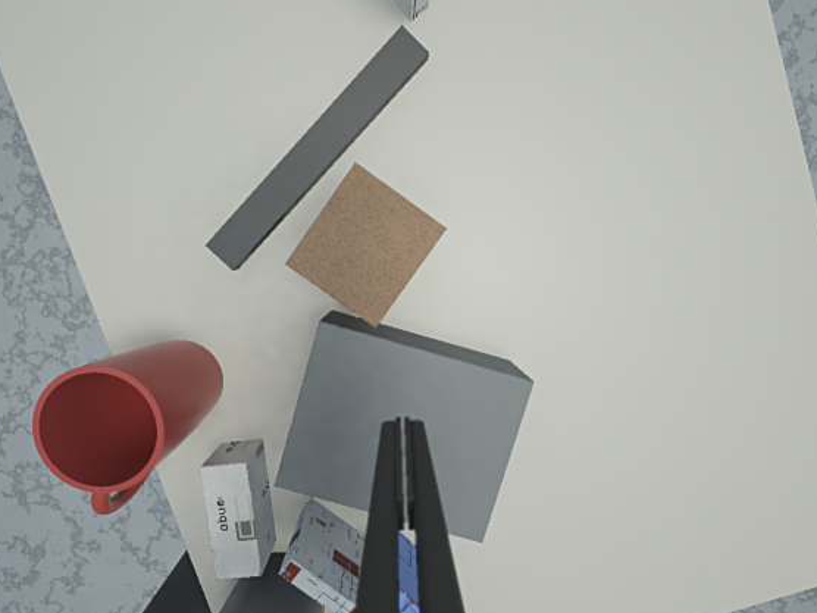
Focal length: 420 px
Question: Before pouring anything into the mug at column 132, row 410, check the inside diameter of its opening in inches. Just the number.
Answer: 2.7

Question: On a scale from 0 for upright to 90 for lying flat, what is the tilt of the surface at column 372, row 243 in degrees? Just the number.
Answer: 90

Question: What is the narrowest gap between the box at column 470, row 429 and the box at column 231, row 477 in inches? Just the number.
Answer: 0.9

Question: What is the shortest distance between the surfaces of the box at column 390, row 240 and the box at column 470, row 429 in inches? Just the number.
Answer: 0.4

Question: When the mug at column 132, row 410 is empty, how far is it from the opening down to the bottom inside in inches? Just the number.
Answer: 3.7

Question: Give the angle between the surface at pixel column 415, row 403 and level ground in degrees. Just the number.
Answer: 0

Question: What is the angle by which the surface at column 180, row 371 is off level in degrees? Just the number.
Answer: 88

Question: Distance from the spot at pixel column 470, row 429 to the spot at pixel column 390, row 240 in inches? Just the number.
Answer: 5.4

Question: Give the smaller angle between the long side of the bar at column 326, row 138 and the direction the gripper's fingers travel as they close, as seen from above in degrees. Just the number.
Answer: 45

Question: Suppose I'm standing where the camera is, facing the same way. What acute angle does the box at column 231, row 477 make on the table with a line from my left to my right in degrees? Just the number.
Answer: 84

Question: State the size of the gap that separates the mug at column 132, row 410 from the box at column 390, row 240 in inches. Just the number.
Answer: 4.2

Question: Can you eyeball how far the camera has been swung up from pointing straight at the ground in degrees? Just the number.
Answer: 7

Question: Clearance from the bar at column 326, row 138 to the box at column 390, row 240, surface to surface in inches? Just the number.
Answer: 1.2

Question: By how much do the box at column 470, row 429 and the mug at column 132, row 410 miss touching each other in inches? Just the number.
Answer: 2.5

